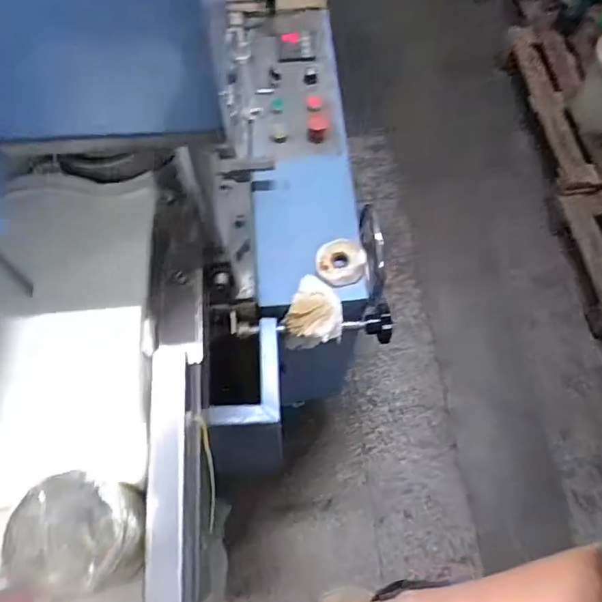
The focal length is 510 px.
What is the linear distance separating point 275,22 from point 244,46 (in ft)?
0.268

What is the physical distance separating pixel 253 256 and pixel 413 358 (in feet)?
2.618

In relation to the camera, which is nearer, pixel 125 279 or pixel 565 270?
pixel 125 279

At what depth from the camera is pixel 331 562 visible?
1.235 m

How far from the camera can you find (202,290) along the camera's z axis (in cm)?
58.2

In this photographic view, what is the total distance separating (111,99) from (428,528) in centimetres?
117.1

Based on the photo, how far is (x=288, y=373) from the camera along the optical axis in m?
1.327

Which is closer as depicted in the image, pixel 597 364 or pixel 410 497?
pixel 410 497

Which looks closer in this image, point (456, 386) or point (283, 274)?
point (283, 274)

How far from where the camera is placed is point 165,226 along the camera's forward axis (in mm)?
577

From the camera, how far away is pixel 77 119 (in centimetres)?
52.0

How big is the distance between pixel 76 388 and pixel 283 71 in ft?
2.321

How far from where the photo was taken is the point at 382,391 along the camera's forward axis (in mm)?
1413

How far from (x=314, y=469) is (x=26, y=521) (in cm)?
96.8

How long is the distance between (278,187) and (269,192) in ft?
0.059

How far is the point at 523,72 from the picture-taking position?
2.088 m

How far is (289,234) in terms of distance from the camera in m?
0.871

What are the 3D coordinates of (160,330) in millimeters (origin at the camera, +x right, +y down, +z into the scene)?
(-157, 33, 561)

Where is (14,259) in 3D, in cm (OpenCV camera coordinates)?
(-28.9, -4.2, 51.1)

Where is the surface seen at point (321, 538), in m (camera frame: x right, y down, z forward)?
(0.051, 0.588, 1.249)

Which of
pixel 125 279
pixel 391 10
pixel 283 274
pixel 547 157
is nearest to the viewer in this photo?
pixel 125 279

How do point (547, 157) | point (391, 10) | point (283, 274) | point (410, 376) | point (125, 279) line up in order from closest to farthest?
point (125, 279) < point (283, 274) < point (410, 376) < point (391, 10) < point (547, 157)

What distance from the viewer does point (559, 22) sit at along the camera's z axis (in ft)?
7.132
